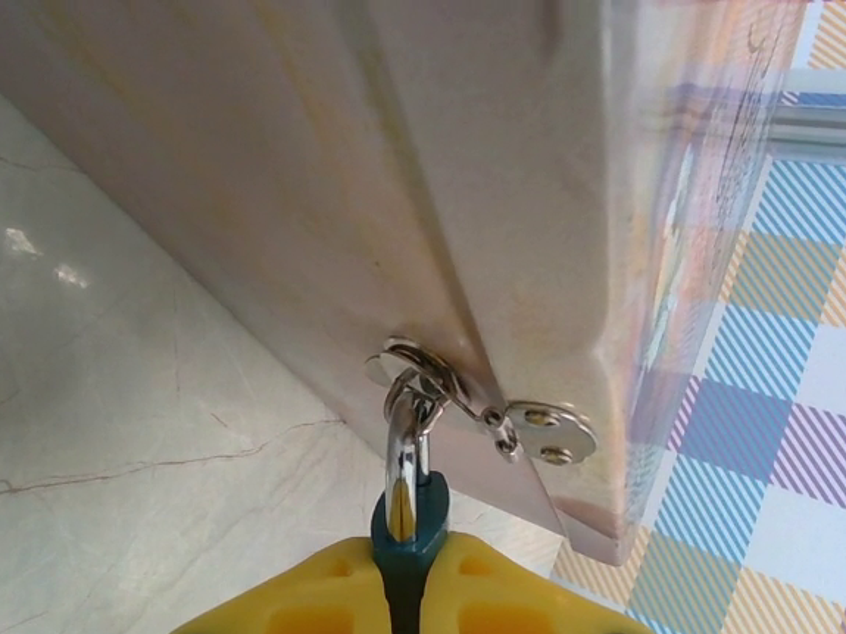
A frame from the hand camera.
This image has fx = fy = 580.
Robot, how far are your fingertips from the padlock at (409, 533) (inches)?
0.6 in
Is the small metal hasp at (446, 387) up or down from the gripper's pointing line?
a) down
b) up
b
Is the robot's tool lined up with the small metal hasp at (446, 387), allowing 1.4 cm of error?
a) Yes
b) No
b
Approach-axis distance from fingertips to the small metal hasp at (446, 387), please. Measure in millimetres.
5 mm
